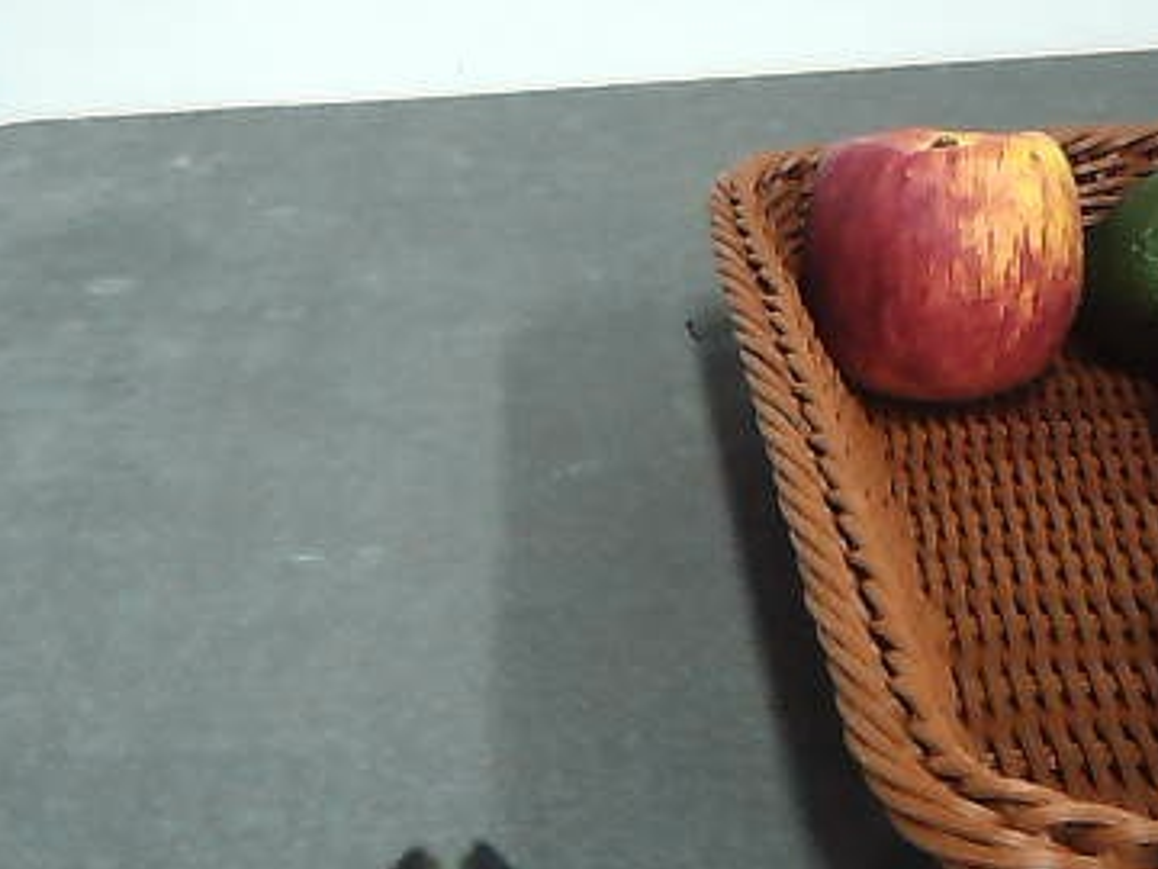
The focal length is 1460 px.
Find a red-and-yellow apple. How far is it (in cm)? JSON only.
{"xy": [947, 233], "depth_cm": 35.9}
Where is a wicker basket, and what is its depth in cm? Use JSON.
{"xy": [1001, 551], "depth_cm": 33.9}
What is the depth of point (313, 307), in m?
0.51
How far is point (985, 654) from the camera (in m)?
0.31
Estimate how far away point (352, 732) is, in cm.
31.9
